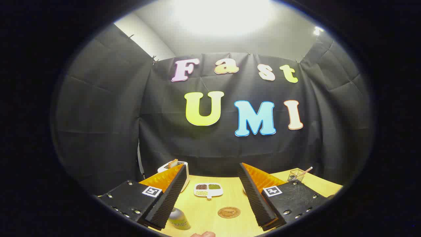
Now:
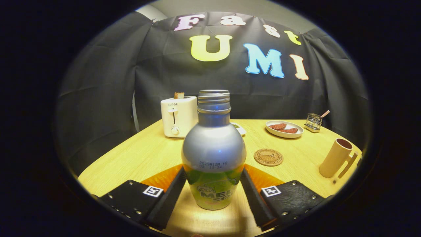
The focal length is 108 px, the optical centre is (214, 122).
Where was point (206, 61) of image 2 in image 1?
[199, 125]
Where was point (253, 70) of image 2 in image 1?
[242, 132]
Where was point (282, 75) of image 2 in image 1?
[273, 131]
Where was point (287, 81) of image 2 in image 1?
[279, 135]
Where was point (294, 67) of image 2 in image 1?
[287, 117]
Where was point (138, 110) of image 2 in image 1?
[143, 159]
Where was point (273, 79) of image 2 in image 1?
[263, 138]
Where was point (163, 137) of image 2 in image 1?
hidden
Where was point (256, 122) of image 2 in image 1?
[239, 183]
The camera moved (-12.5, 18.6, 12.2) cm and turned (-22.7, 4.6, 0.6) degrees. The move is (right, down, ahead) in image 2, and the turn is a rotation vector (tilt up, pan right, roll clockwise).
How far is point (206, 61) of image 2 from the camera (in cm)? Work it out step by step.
Same point in image 1: (199, 125)
Lens distortion: too large to triangulate
Estimated depth ≈ 61.1 cm
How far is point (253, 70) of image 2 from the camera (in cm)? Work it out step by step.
Same point in image 1: (242, 132)
Lens distortion: too large to triangulate
Estimated depth ≈ 62.9 cm
